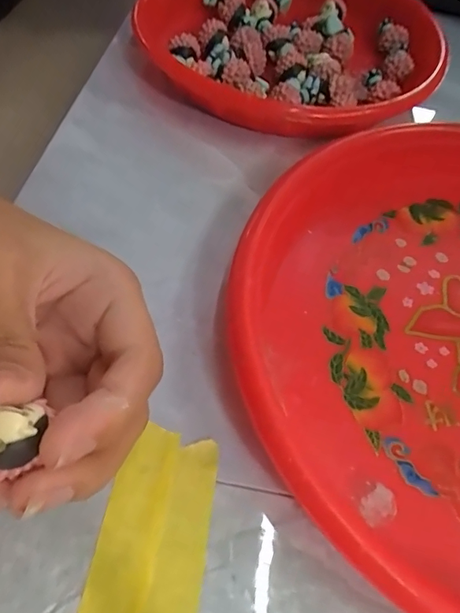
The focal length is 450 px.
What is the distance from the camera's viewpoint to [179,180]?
0.818ft

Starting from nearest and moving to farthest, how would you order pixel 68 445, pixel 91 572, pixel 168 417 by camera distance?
pixel 68 445 < pixel 91 572 < pixel 168 417

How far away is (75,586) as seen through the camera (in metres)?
0.141

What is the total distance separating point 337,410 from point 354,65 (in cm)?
25.3

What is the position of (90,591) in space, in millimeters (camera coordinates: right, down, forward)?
(-43, 88, 141)

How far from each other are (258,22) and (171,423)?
28.4 cm

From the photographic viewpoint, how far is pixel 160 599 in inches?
5.54

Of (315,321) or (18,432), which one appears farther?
(315,321)

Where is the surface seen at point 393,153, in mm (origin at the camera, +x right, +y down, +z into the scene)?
(84, -79, 234)

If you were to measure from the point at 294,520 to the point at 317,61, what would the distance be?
0.262 meters

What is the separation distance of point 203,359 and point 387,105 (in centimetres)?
17.9

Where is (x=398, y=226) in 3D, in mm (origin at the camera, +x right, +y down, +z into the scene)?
(86, -41, 234)

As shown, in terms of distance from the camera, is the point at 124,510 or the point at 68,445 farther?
the point at 124,510

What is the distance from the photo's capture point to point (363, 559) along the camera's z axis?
0.419 feet

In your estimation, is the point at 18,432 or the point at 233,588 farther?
the point at 233,588

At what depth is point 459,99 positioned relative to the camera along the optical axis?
306mm

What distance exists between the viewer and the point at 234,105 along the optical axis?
0.252 meters

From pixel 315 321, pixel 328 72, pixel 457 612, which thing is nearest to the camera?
pixel 457 612

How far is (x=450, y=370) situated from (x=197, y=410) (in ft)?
0.350

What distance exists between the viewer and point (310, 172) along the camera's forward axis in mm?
210

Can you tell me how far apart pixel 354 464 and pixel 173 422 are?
0.224 ft

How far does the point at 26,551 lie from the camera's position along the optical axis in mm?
145

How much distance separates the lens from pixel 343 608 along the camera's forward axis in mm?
144
